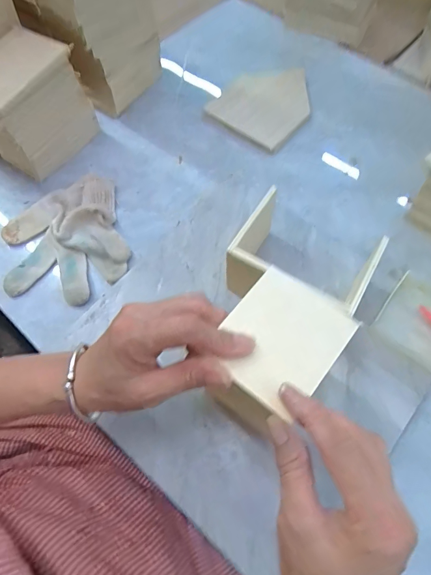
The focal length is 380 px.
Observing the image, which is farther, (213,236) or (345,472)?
(213,236)

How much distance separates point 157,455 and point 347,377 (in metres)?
0.185

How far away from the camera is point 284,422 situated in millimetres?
225

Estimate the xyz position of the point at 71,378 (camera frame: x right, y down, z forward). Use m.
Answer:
(-0.099, 0.063, 0.260)

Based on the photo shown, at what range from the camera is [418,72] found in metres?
0.551

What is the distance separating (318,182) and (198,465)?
34.9 centimetres

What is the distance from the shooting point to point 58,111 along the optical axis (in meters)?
0.441

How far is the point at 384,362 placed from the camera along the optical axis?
0.353m

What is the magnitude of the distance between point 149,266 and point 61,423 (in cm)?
18.4

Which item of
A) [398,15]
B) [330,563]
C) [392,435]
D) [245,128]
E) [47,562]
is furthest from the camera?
[398,15]

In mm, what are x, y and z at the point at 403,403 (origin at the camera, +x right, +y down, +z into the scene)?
(169, 104, 340)

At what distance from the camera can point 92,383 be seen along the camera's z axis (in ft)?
0.810

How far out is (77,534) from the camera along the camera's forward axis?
0.301 m

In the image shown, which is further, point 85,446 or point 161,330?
point 85,446

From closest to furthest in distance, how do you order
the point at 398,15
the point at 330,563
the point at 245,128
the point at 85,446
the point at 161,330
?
the point at 330,563 < the point at 161,330 < the point at 85,446 < the point at 245,128 < the point at 398,15

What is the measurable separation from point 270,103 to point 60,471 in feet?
1.620

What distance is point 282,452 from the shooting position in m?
0.219

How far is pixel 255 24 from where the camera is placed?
1.967 feet

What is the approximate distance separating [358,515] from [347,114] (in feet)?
1.613

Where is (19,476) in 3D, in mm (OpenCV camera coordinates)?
(-173, 167, 333)

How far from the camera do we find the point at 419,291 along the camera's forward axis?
381 mm

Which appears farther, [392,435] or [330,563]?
[392,435]

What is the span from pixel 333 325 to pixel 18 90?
381mm
